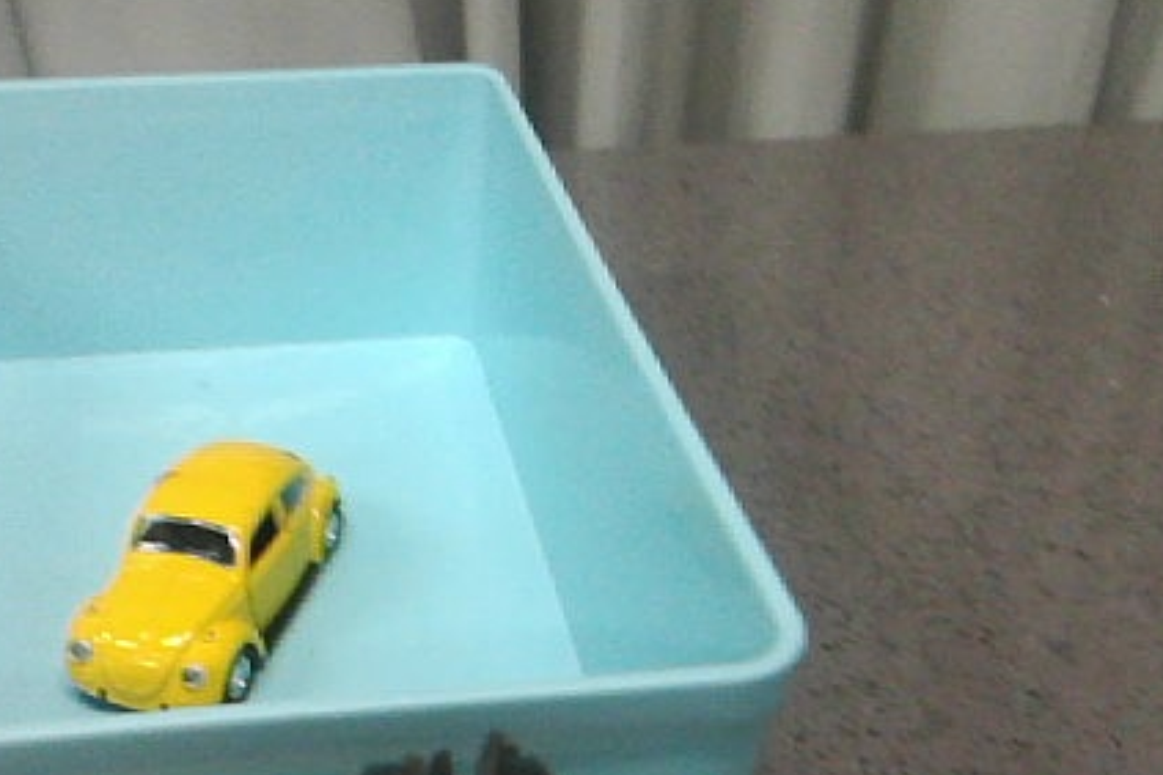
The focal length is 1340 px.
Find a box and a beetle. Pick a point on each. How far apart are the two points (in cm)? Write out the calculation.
Box: pixel (666, 529), depth: about 28.9 cm
Beetle: pixel (204, 573), depth: about 35.2 cm
Offset across the image: about 11.1 cm
Depth offset = 35.2 - 28.9 = 6.3 cm
Straight-line distance = sqrt(offset across the image^2 + depth offset^2) = sqrt(11.1^2 + 6.3^2) = 12.8 cm
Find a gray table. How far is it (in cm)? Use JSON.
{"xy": [1051, 487], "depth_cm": 45.1}
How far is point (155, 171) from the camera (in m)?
0.474
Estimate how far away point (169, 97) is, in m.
0.461
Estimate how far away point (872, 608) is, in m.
0.398
